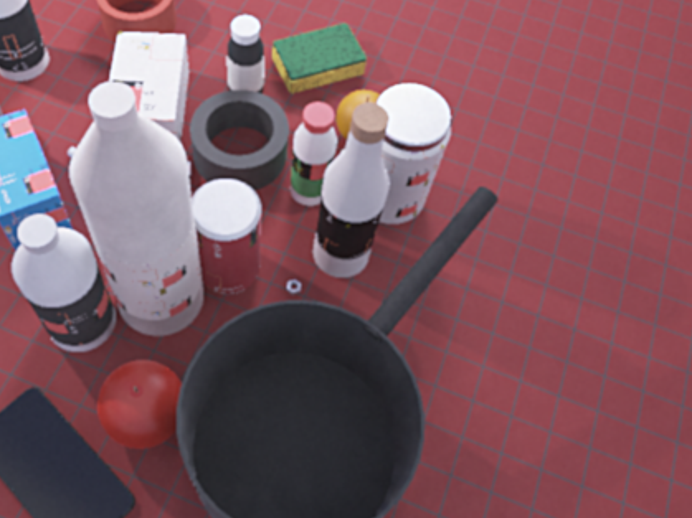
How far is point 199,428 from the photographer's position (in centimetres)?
69.3

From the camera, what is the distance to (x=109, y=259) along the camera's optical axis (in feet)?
1.983

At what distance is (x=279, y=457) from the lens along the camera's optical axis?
0.690m

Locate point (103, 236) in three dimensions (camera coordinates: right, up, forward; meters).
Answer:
(-0.191, 0.017, 0.569)

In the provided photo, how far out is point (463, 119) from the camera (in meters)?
0.910

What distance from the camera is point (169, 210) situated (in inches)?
21.79

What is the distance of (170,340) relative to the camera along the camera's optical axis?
28.92 inches

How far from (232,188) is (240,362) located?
0.552 ft

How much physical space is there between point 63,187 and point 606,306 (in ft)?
1.976

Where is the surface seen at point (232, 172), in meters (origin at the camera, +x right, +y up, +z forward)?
(-0.123, 0.093, 0.790)

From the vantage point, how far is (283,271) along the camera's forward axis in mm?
785

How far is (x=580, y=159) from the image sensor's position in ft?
2.952

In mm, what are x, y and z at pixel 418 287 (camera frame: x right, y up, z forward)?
(63, -25, 656)

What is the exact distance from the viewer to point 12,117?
0.753 meters

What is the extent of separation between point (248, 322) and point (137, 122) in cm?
21.9

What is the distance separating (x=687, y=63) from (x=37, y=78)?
82.4 centimetres

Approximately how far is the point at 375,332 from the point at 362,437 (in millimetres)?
126
